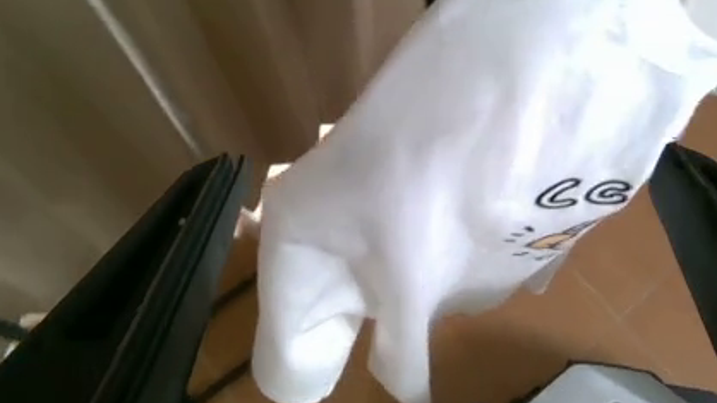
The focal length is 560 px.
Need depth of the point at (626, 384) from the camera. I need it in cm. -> 99.9
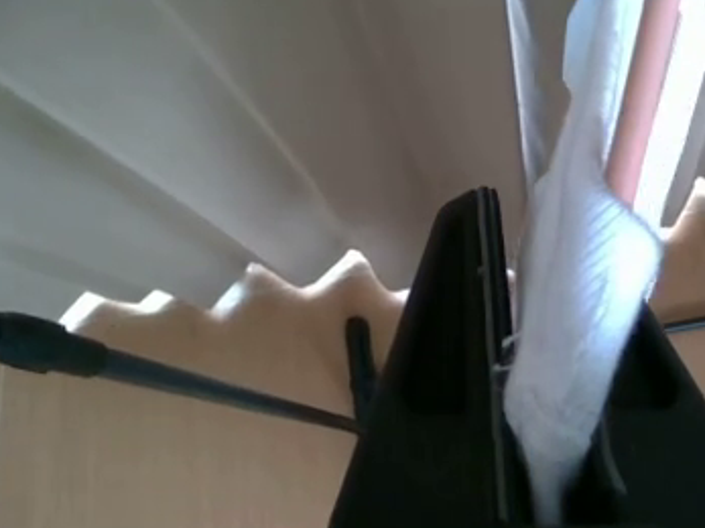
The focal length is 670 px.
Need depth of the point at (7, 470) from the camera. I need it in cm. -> 139.1
